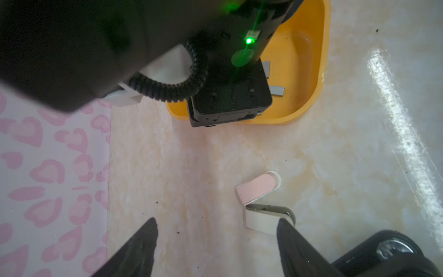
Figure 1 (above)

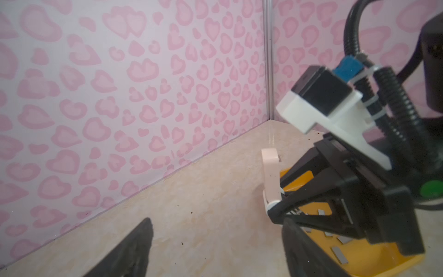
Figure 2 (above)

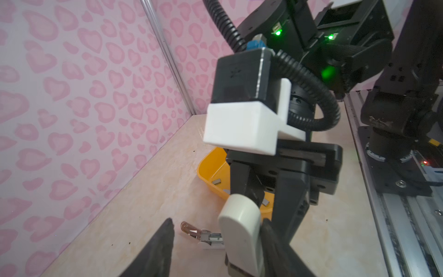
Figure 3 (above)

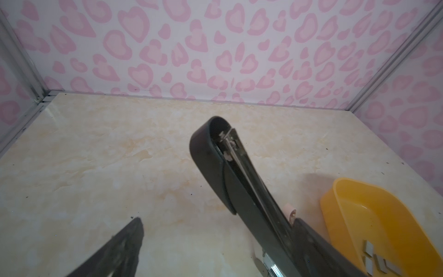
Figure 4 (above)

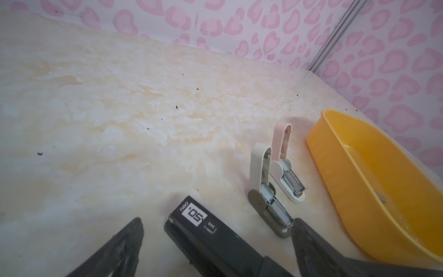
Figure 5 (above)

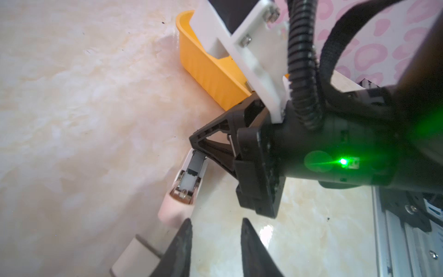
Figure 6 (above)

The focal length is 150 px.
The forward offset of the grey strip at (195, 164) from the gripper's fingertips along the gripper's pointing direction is 8.0 centimetres.
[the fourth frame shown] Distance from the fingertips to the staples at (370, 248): 41.0 centimetres.
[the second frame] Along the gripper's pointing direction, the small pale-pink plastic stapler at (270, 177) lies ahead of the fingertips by 6.5 centimetres.
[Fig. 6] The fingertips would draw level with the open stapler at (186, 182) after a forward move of 6.2 centimetres.
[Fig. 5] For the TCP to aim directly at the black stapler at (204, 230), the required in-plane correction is 0.9 centimetres to the left and 3.5 centimetres down.
